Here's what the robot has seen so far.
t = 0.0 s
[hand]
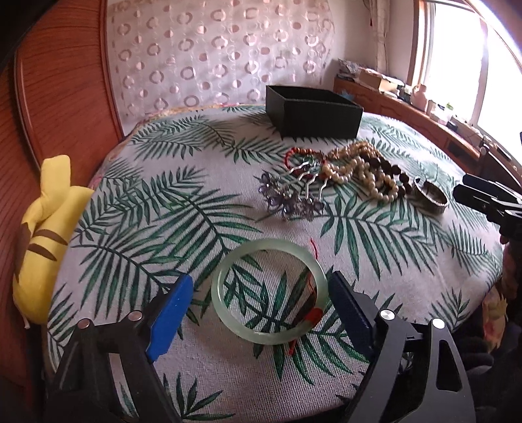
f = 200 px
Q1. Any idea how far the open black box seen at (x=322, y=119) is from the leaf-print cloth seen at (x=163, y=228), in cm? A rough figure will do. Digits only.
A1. 25

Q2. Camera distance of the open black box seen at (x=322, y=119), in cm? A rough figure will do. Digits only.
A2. 25

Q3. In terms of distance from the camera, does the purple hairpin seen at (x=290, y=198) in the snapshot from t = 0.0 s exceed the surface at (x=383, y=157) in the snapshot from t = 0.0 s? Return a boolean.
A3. False

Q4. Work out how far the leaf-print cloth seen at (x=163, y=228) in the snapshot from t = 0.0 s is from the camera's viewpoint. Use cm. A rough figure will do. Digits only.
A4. 15

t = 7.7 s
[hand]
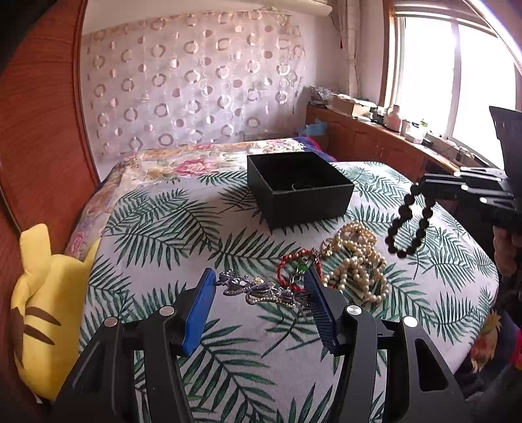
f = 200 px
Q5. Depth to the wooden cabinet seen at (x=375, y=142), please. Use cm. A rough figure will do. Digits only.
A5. 135

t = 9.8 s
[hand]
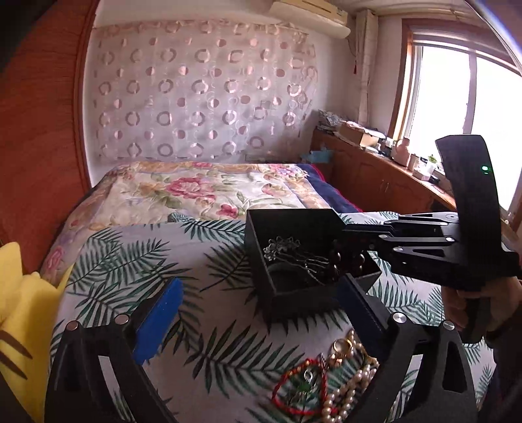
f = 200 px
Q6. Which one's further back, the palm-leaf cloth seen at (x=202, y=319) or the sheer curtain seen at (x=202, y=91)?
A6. sheer curtain

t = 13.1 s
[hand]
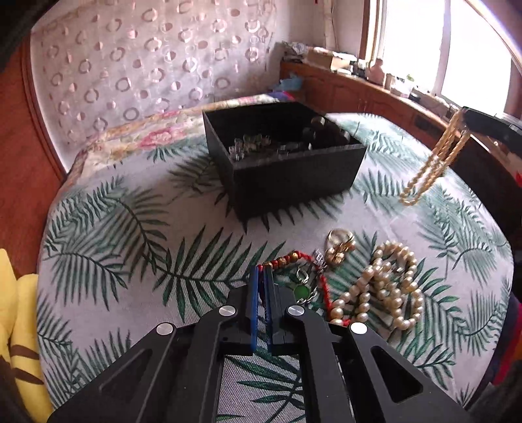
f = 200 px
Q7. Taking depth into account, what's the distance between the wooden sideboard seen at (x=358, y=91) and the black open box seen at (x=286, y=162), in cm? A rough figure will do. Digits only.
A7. 154

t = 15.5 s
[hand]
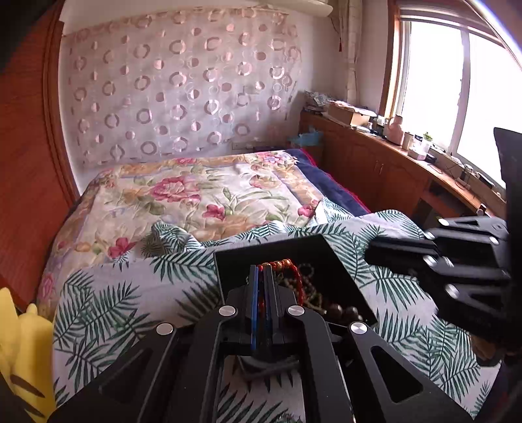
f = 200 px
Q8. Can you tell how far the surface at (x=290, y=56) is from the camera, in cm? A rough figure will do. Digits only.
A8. 149

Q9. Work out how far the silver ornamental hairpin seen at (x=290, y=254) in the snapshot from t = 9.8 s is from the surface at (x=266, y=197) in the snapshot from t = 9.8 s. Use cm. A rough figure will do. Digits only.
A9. 77

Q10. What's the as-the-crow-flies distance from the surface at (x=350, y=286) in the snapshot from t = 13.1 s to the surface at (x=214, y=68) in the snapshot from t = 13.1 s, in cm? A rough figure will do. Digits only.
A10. 209

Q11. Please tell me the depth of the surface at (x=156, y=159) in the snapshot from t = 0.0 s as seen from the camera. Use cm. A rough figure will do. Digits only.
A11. 23

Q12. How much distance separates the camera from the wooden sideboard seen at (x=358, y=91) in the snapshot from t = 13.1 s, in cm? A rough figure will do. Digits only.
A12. 113

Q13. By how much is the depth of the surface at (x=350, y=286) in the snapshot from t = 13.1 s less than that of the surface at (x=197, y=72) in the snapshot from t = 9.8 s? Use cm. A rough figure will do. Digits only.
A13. 127

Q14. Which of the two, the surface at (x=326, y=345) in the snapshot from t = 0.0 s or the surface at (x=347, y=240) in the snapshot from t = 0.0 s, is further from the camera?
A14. surface at (x=347, y=240) in the snapshot from t = 0.0 s

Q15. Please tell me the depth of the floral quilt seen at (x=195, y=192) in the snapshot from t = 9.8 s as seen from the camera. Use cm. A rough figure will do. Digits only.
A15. 99

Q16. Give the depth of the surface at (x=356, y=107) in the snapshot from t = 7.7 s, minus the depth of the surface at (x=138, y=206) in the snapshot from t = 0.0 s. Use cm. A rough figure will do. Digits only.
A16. 128

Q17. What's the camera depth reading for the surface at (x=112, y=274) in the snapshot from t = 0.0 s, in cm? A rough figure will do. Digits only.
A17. 12

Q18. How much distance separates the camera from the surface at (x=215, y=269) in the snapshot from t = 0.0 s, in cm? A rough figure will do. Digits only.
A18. 13

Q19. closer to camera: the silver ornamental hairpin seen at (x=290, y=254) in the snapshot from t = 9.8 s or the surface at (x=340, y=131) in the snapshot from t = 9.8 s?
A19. silver ornamental hairpin seen at (x=290, y=254) in the snapshot from t = 9.8 s

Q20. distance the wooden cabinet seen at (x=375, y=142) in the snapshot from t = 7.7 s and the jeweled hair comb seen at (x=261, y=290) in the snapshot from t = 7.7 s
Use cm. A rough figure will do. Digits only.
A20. 169

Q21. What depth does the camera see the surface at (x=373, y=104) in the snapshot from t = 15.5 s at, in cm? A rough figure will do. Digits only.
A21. 149

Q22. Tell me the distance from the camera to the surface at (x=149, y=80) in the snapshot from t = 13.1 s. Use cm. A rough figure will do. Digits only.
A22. 126

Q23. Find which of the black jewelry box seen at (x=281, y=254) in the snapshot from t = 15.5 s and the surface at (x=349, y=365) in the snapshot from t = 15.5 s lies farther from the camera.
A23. black jewelry box seen at (x=281, y=254) in the snapshot from t = 15.5 s

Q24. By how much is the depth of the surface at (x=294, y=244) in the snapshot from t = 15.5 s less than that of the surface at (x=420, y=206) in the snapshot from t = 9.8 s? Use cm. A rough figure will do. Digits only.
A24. 81

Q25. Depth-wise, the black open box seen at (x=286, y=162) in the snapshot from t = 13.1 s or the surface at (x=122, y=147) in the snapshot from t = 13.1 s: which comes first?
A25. black open box seen at (x=286, y=162) in the snapshot from t = 13.1 s

